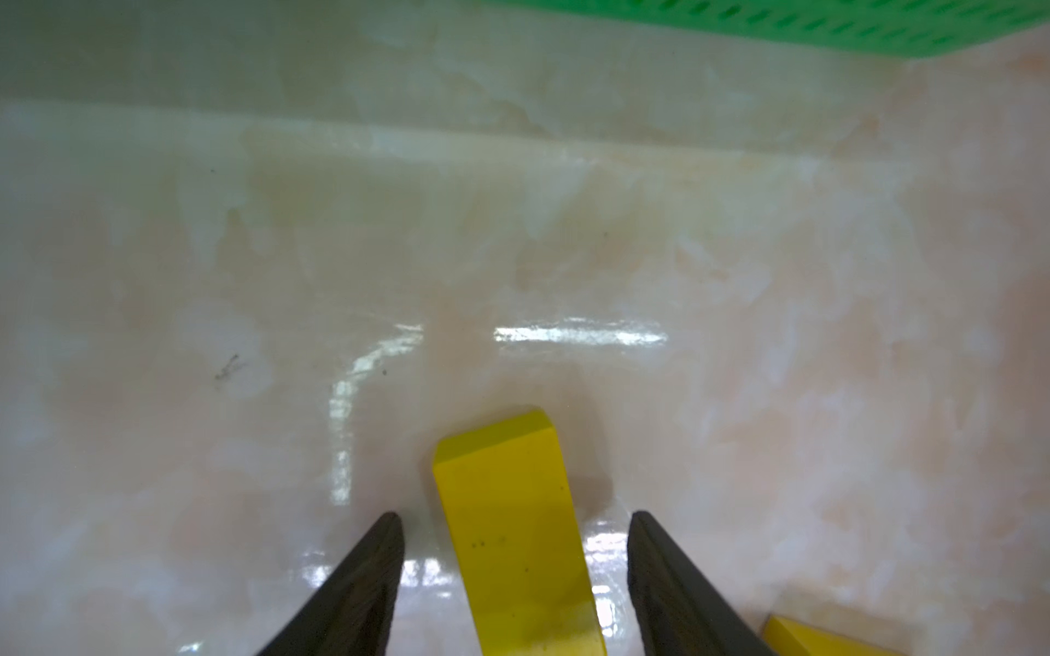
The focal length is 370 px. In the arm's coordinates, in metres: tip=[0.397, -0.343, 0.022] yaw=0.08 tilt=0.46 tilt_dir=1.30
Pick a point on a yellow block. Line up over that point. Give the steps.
Yellow block: at (500, 455)
Where the gripper would land: (519, 529)
Offset right in the picture: about -0.005 m
Offset up in the picture: about 0.021 m
Picture right, in the arm's axes = (cos(yaw), sin(yaw)) = (cos(0.08), sin(0.08)) = (0.997, 0.080)
Picture up, in the arm's axes = (-sin(yaw), cos(yaw)) = (-0.080, 0.997)
Move = offset right * picture right + offset up * picture up = -0.005 * (0.997, 0.080) + 0.021 * (-0.080, 0.997) = (-0.007, 0.021) m
Goal = tip + move = (0.397, -0.343) + (-0.007, 0.021) = (0.390, -0.322) m
Length of the move = sqrt((-0.007)^2 + 0.021^2) = 0.022 m
Lined up already (within 0.02 m)? 0.022 >= 0.02, so no
